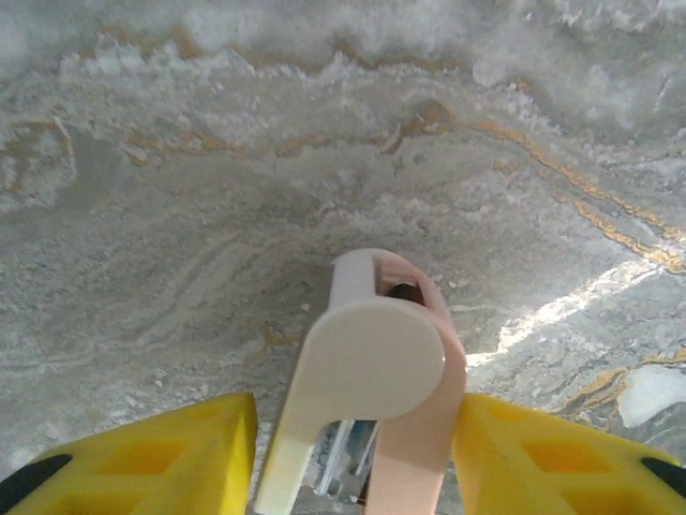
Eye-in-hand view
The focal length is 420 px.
Straight-line distance, the thin metal rail located at [336, 456] to the surface at [620, 114]: 3.7 inches.
Looking through the camera, the thin metal rail located at [336, 456] is about 3.8 inches away.
The camera's distance to the stapler located at [370, 354] comes out to 2.9 inches.
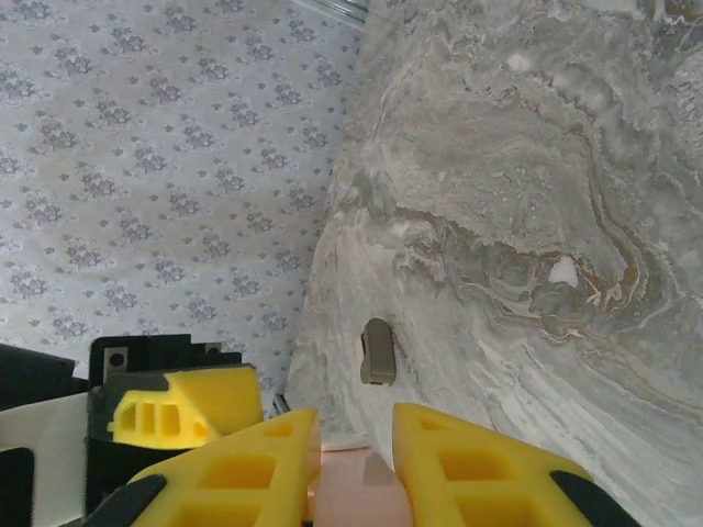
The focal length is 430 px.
Straight-line distance, the surface at [125, 272] to the wall located at [165, 132]: 9.4 inches.
Looking through the camera, the surface at [437, 299] is about 14.7 inches away.
The camera's distance to the wall located at [165, 132] comes out to 27.4 inches.
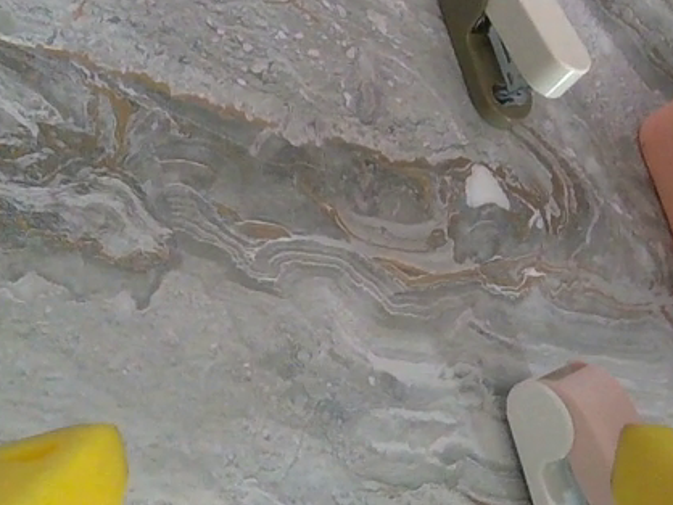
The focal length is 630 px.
Straight-line distance, the surface at [189, 21] to the surface at [337, 486]: 5.9 inches.
Looking through the camera, the surface at [585, 118] is about 11.1 inches away.
The camera's distance to the surface at [503, 311] comes out to 9.1 inches.
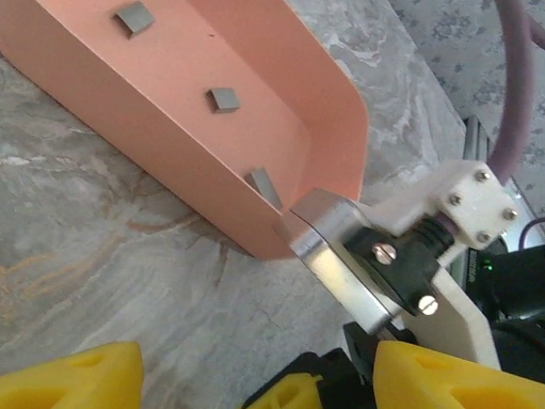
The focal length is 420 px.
Straight-line distance, the surface at [164, 318] to the marbled grey desk located at [66, 250]: 1.9 inches.
Looking through the camera, the surface at [163, 237] is about 7.2 inches away.
The camera's distance to the marbled grey desk located at [66, 250] comes out to 5.9 inches.
